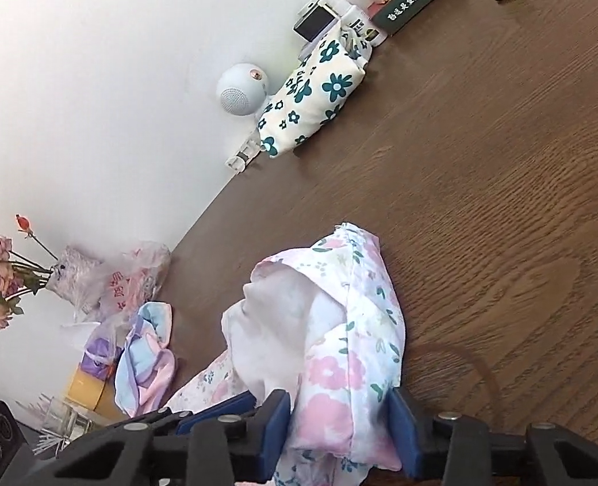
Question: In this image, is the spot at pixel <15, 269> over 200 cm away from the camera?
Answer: no

